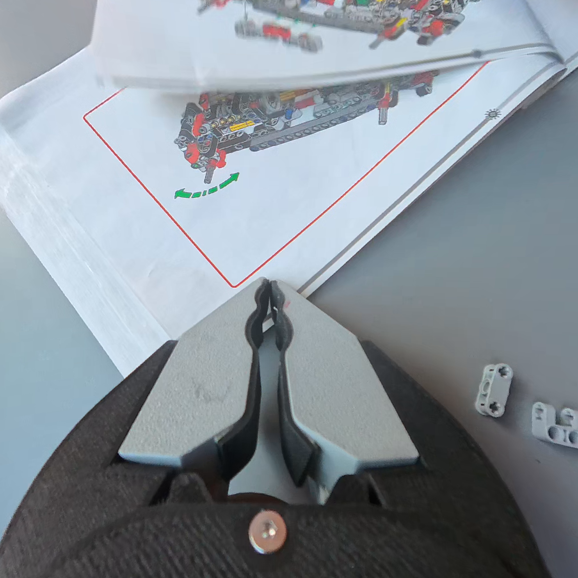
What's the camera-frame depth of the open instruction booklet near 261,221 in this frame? 0.155 meters
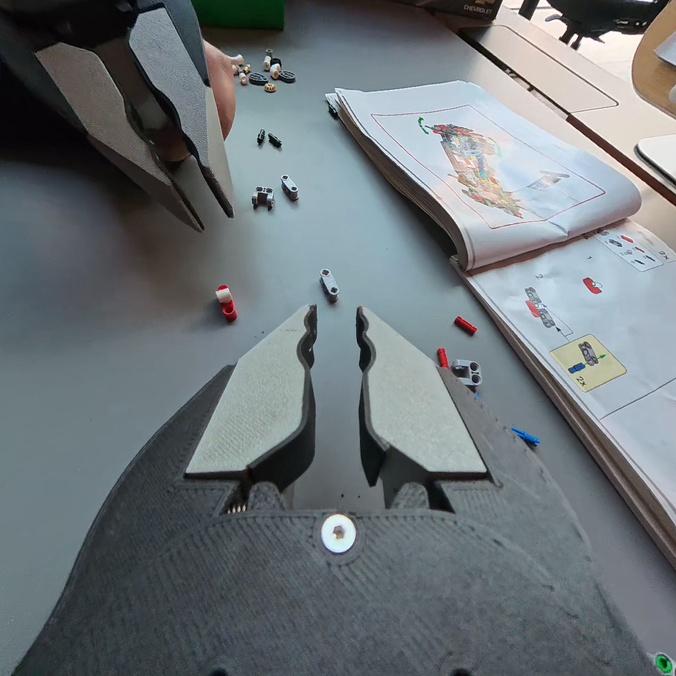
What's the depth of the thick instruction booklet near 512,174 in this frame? 0.266 meters
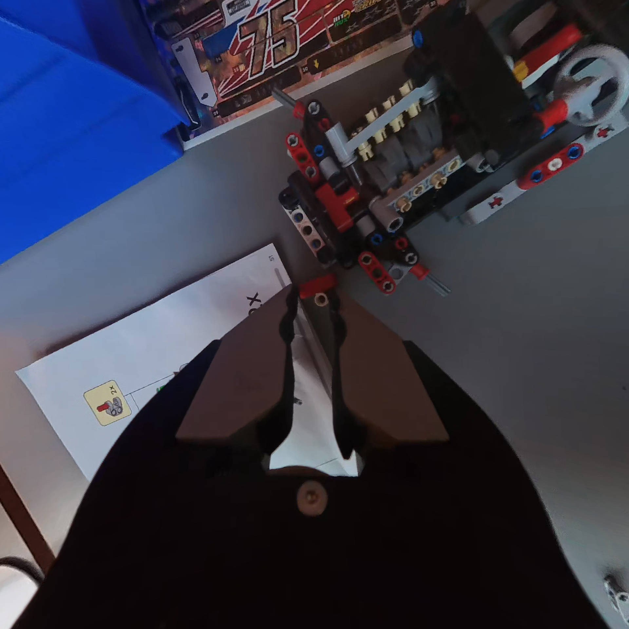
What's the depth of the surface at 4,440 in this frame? 0.197 meters
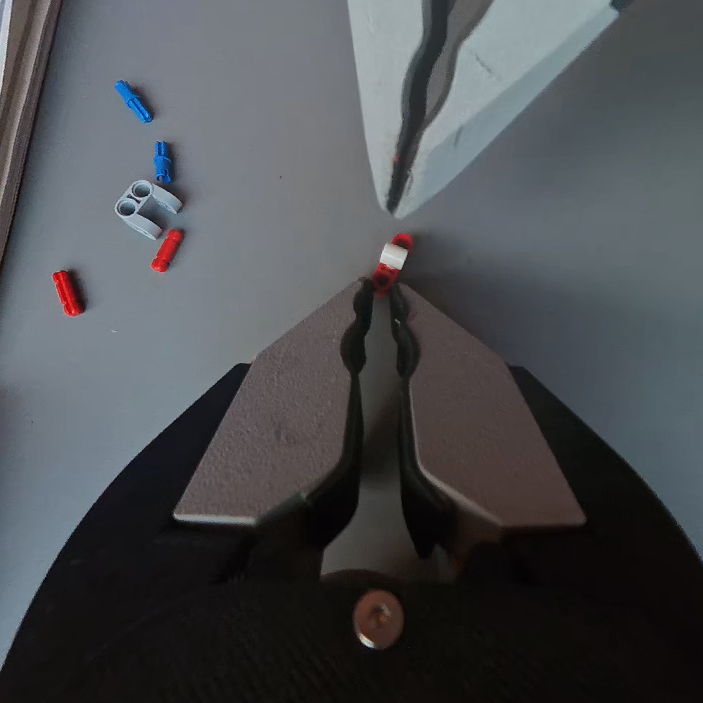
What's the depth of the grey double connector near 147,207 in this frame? 0.148 meters
